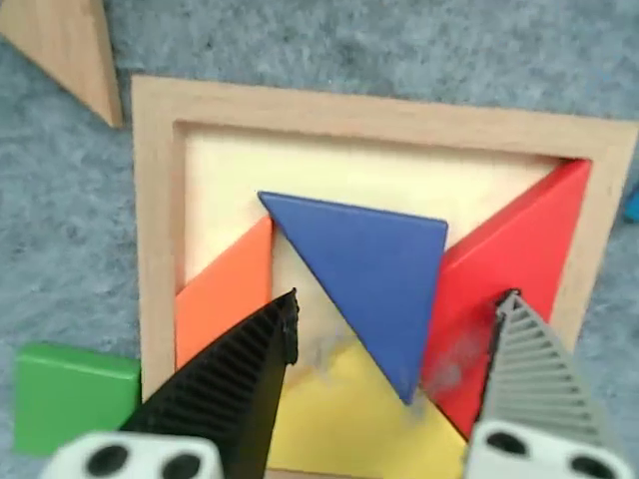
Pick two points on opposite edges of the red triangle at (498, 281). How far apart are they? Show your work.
Real size ≈ 6.9 cm
Edge pixels: (458, 429), (522, 194)
Apparent size = sqrt((522 - 458)^2 + (429 - 194)^2) = 244 px
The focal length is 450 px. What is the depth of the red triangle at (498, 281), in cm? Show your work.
Depth = focal length * real size / apparent size = 450 * 6.9 / 244 = 12.7 cm
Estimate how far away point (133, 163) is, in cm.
12.0
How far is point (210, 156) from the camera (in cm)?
11.7
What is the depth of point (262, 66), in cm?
11.3
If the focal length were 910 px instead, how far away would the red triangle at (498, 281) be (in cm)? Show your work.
Depth = focal length * real size / apparent size = 910 * 6.9 / 244 = 25.7 cm
